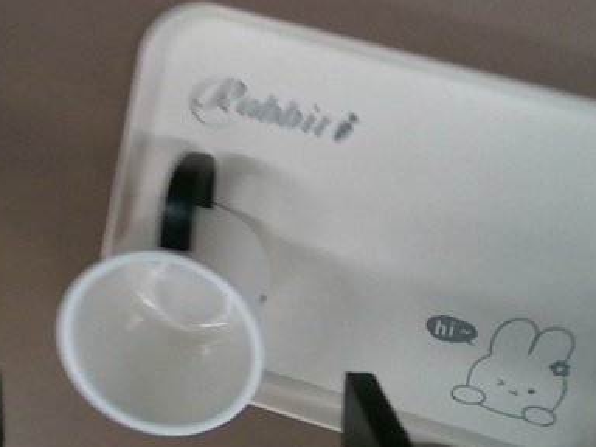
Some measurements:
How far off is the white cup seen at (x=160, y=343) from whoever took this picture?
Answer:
Approx. 13.4 inches.
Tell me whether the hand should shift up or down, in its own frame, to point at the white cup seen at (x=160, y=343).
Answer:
Down.
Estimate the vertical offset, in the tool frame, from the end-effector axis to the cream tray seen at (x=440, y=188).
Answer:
1.7 inches up.
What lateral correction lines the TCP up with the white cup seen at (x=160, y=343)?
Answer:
0.7 inches to the left.
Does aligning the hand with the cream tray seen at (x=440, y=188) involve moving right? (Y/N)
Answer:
Y.
